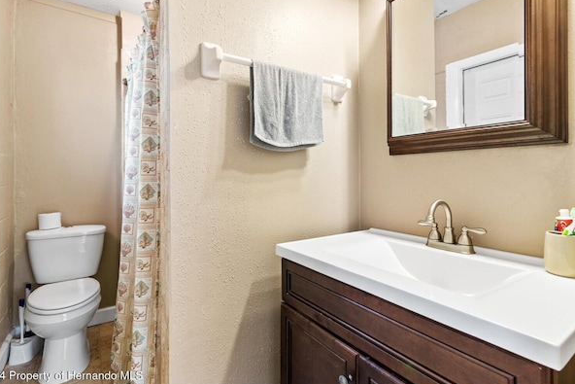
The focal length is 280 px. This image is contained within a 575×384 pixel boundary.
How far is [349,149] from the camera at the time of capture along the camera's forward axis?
142cm

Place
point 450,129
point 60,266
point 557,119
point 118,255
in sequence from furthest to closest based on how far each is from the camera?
point 118,255 > point 60,266 > point 450,129 > point 557,119

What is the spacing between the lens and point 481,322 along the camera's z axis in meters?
0.52

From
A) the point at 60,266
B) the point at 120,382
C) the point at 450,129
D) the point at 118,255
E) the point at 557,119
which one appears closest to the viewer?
the point at 557,119

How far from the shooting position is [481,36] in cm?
99

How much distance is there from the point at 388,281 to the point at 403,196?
0.66 meters

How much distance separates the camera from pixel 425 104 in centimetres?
116

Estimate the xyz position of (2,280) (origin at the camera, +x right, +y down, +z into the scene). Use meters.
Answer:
(-1.66, 0.51, 1.62)

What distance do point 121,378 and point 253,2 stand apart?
180cm

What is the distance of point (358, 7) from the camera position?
4.66ft

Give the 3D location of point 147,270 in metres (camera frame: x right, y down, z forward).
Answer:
(-0.61, 0.34, 1.22)

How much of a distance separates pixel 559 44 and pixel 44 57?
2.71m

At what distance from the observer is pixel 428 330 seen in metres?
0.61

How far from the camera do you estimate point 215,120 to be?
105cm

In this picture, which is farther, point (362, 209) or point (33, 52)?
point (33, 52)

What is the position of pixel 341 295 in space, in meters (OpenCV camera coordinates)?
(0.15, 0.29, 0.81)

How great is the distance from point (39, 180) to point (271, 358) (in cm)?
193

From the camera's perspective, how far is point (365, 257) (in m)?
1.09

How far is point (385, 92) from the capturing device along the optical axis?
1.31 metres

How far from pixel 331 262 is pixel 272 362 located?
68cm

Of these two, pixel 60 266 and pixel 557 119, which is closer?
pixel 557 119

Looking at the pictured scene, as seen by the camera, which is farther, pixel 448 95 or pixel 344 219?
pixel 344 219

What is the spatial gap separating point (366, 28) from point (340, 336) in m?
1.35
